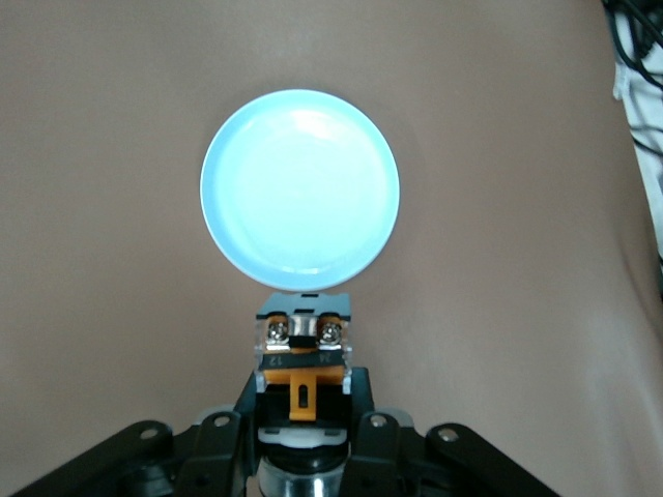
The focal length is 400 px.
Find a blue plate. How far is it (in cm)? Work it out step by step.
Pixel: (300, 175)
Endpoints: (201, 190), (398, 190)
Size in the image = 398 - 201 = 197 px
Real size: about 18.4 cm
Depth = focal length * real size / size in the image = 400 * 18.4 / 197 = 37.4 cm
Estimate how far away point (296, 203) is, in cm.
39.2
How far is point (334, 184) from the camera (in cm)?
38.9
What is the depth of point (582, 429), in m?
0.46
